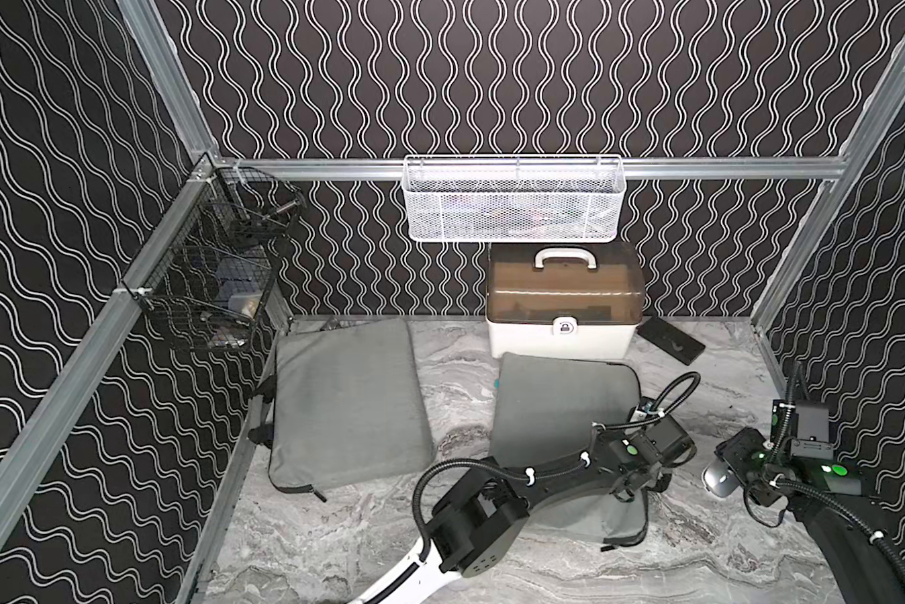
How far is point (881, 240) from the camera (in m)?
0.882
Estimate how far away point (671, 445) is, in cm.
74.6
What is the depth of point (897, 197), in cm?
84.7
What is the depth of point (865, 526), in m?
0.507
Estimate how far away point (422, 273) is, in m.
1.179
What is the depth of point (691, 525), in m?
0.906
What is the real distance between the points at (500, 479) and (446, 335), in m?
0.645
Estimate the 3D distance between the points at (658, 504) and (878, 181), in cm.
69.7
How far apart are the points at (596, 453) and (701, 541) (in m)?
0.354
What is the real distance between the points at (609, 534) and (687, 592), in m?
0.154
